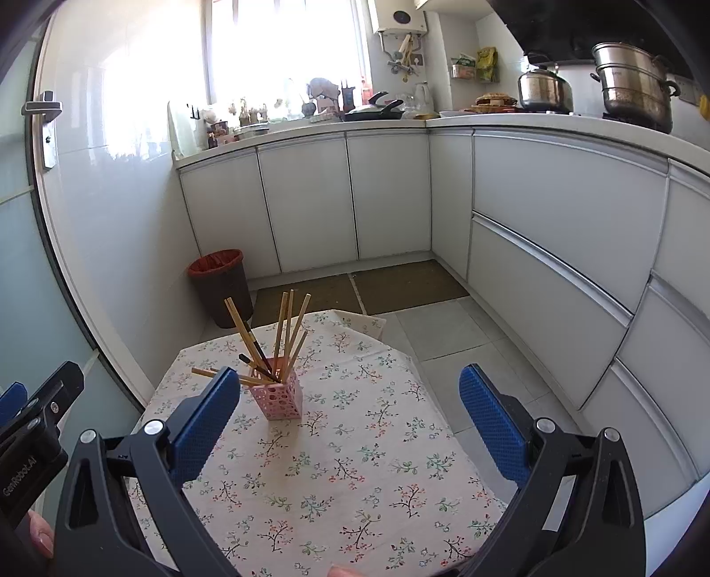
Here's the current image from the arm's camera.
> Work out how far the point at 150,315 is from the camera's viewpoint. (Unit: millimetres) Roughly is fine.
749
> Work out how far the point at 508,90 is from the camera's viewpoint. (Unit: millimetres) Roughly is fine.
1019
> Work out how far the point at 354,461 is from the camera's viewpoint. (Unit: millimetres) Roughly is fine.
377
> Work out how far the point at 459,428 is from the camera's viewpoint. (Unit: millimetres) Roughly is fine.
652
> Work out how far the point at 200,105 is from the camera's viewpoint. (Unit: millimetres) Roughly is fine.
1206
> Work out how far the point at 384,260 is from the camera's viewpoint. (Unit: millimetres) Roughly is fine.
1450
